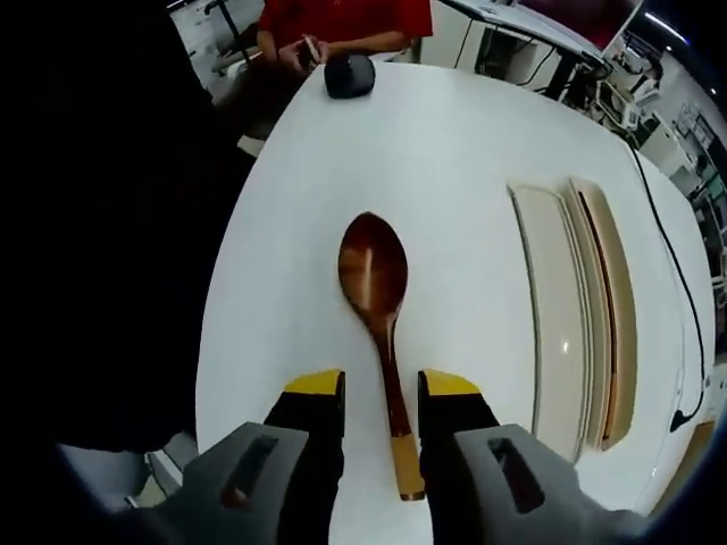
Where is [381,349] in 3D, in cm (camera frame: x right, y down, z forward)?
(0.4, 4.6, 12.8)

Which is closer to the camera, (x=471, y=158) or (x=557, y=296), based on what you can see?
(x=557, y=296)

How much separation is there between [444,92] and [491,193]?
0.16m

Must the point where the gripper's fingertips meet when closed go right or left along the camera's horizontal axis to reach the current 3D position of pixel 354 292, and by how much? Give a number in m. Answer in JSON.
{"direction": "left", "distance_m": 0.022}

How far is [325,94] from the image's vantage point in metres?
0.23

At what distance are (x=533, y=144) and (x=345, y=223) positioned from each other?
0.725 ft

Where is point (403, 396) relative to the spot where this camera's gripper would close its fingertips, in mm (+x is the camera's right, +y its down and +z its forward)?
(5, 19, -5)

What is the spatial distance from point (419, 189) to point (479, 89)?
0.721 feet

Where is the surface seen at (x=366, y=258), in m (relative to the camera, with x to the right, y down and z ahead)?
(-0.005, -0.005, 0.139)

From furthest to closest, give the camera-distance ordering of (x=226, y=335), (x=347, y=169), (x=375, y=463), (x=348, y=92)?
(x=348, y=92), (x=347, y=169), (x=226, y=335), (x=375, y=463)

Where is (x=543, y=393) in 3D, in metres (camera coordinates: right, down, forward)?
(0.113, 0.085, 0.115)

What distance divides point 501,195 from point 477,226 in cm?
4.2

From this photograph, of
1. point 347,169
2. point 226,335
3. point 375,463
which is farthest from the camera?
point 347,169

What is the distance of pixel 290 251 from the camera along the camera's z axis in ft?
0.51

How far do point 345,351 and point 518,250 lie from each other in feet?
0.45

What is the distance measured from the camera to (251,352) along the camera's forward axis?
5.23 inches

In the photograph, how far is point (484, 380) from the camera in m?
0.12

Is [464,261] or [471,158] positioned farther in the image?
[471,158]

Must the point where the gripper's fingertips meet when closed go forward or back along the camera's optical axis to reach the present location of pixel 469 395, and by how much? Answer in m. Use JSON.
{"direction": "back", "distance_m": 0.049}

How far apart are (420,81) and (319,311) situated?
0.30 meters

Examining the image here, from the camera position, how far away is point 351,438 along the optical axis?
114mm

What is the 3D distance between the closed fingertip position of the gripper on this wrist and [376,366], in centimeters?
1.1

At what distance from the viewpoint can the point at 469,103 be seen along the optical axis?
218mm

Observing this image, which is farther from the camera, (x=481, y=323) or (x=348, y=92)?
(x=348, y=92)

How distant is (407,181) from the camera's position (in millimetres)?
174

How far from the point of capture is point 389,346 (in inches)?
5.08

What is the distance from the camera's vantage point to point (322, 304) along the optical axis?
0.14 meters
